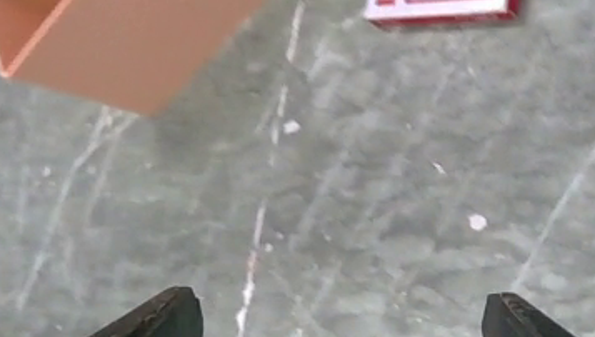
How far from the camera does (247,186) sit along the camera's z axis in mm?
373

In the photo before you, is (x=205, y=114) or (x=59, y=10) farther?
(x=205, y=114)

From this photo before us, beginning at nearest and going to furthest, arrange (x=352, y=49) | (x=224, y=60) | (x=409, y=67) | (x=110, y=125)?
(x=409, y=67)
(x=352, y=49)
(x=224, y=60)
(x=110, y=125)

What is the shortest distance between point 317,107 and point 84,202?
0.182 meters

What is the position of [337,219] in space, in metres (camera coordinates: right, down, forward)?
(0.019, 0.024, 0.333)

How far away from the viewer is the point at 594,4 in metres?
0.273

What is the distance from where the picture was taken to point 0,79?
543mm

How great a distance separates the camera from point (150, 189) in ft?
1.377

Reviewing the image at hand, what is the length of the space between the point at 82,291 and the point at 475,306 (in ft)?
0.850

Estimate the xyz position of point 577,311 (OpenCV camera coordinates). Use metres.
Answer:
(0.104, 0.053, 0.257)

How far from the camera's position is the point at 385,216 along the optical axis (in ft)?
1.041

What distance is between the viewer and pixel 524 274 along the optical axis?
272 mm

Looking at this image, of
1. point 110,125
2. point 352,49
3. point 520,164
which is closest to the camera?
point 520,164

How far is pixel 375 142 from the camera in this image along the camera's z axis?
1.074ft

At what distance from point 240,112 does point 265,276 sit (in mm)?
88

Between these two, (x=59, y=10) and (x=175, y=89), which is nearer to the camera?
(x=59, y=10)

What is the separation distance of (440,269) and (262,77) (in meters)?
0.143

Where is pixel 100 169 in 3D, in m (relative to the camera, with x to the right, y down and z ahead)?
(-0.118, 0.001, 0.453)

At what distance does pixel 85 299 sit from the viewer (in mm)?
443

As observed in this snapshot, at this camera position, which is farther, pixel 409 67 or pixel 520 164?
pixel 409 67

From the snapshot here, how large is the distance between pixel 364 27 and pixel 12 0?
188 mm

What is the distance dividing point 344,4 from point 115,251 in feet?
0.646

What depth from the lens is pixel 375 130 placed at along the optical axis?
329 mm
